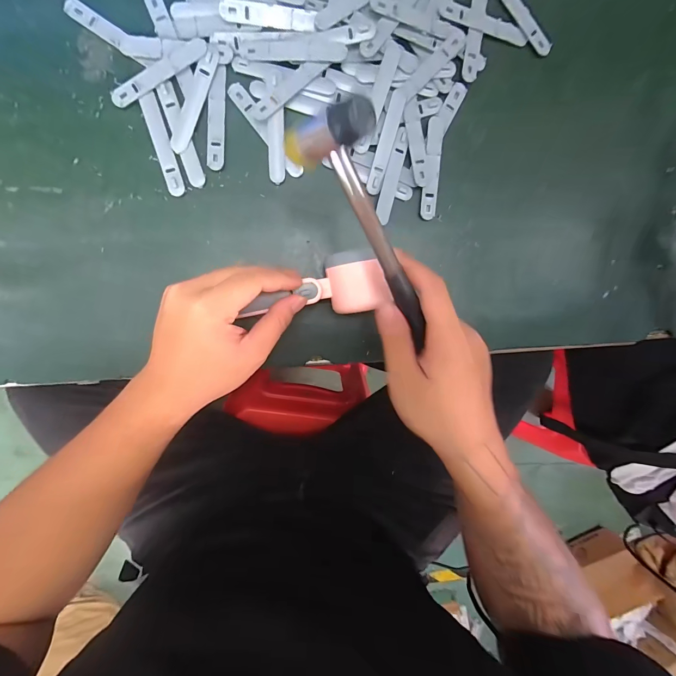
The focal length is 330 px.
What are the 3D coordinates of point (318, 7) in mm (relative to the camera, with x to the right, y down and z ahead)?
(-17, -296, 300)

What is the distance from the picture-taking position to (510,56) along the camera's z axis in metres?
0.327

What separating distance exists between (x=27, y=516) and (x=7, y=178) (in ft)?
0.965

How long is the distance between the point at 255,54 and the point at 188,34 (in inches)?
2.38

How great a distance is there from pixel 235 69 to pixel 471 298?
315mm

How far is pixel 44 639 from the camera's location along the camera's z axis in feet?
0.889

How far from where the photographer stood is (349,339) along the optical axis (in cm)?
34.3

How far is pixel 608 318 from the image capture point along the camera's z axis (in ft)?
1.200

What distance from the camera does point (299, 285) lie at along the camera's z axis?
283 millimetres

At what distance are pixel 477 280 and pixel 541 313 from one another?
79 millimetres

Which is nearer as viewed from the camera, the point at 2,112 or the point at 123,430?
the point at 123,430

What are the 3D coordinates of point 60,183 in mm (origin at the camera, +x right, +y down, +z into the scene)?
(-258, -143, 310)

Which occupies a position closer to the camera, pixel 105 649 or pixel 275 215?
pixel 105 649

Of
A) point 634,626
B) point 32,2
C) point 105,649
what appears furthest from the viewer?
point 634,626

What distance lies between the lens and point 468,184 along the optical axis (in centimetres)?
34.0

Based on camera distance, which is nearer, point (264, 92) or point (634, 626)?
point (264, 92)

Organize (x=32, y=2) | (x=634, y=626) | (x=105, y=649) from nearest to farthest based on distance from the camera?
1. (x=105, y=649)
2. (x=32, y=2)
3. (x=634, y=626)

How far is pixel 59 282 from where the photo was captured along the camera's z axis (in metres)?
0.320

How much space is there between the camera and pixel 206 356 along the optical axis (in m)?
0.246

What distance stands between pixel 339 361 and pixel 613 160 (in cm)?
36.0

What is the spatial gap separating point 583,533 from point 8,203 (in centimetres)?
167.0

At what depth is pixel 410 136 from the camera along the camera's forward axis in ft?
1.061

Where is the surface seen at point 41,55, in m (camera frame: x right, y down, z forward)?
(-0.262, -0.250, 0.296)
